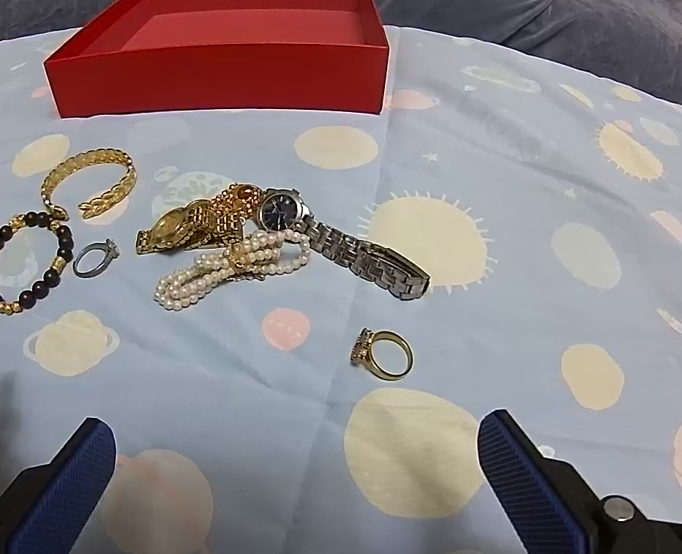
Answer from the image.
In camera coordinates, the point at (453, 135) has a depth of twenty-eight centimetres.
For the empty red box at (219, 82) versus the point at (668, 148), closer to the camera is the empty red box at (219, 82).
Relative to the camera, the silver watch at (350, 246) sits at a depth of twenty-one centimetres.
The depth of the point at (41, 157) exceeds that of the point at (112, 304) by seven centimetres.
Between the point at (396, 143) and the point at (613, 390), the more distant from the lens is the point at (396, 143).
The vector from the red stone at (383, 354) to the gold watch at (175, 232) has a length of eleven centimetres.
